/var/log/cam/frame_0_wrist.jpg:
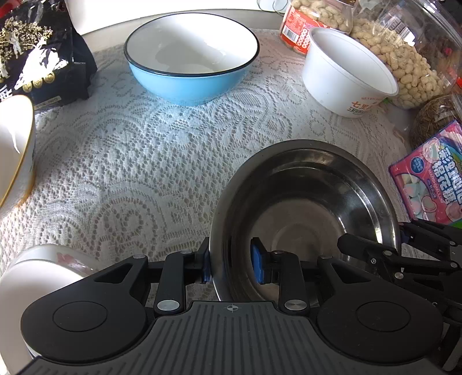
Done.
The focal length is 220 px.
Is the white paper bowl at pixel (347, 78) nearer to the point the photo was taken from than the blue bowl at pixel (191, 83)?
No.
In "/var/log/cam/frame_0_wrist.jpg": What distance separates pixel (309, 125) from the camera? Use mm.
About 250 mm.
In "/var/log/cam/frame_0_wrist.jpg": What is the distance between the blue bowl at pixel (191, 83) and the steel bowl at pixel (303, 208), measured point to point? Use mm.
About 145 mm.
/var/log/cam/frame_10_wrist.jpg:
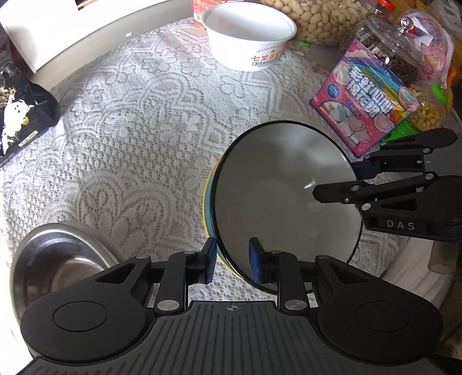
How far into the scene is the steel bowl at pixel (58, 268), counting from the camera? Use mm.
About 185 mm.
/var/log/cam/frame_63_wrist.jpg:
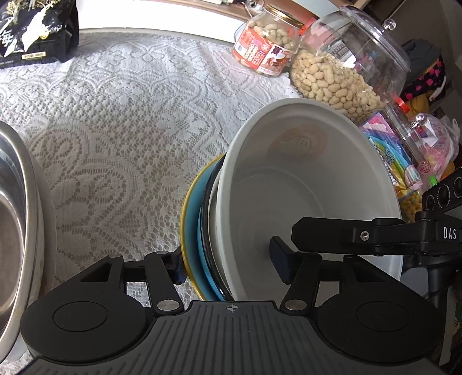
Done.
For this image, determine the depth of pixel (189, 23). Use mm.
About 1159 mm.
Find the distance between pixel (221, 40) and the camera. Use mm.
About 1379 mm.
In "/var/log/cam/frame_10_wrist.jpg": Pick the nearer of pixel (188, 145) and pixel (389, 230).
Pixel (389, 230).
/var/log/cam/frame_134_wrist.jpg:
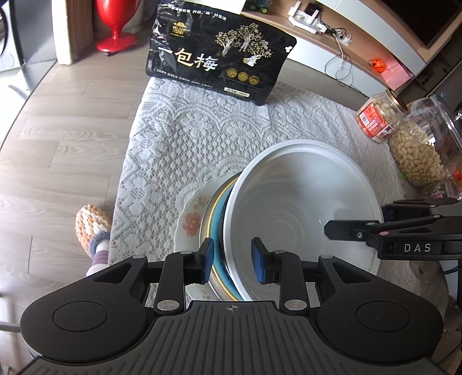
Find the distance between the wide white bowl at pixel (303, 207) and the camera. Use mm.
About 191 mm.
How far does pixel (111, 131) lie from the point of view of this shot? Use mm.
About 727 mm.
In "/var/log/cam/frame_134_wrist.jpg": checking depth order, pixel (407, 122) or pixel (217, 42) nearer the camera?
Pixel (217, 42).
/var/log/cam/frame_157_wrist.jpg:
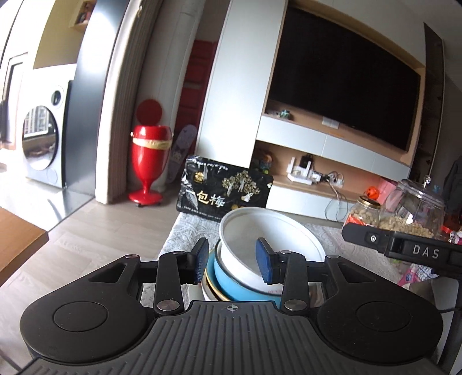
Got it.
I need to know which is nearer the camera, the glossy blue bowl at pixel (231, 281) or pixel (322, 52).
The glossy blue bowl at pixel (231, 281).
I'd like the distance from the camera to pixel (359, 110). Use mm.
About 1679 mm.
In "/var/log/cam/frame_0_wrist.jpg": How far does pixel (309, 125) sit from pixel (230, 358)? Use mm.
About 261 mm.
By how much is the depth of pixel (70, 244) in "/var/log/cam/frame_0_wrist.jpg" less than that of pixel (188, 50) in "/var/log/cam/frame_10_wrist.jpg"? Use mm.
170 mm.
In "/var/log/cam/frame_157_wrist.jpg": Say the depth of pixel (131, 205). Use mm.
About 1388 mm.
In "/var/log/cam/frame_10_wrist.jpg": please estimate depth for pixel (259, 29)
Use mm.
About 307 mm.
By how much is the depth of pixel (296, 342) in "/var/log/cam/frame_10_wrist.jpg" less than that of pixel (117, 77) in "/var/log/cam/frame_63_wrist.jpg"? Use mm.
196 mm.
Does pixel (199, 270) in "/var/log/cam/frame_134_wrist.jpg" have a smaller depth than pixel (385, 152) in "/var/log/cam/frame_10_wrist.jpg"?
Yes.
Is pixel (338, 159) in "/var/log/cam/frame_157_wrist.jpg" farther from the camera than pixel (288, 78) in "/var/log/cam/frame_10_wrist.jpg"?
Yes.
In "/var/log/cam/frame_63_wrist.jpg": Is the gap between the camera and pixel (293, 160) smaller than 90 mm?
No.
